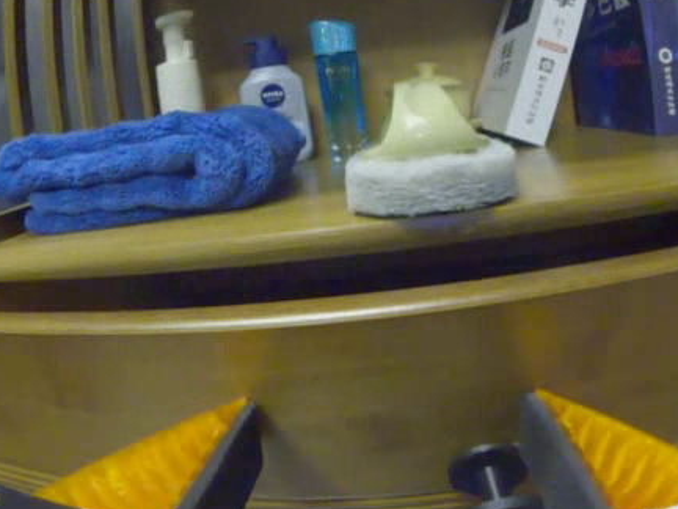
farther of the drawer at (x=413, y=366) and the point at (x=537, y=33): The point at (x=537, y=33).
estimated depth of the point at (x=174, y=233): 23.2 centimetres.
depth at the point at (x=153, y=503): 9.3 centimetres.
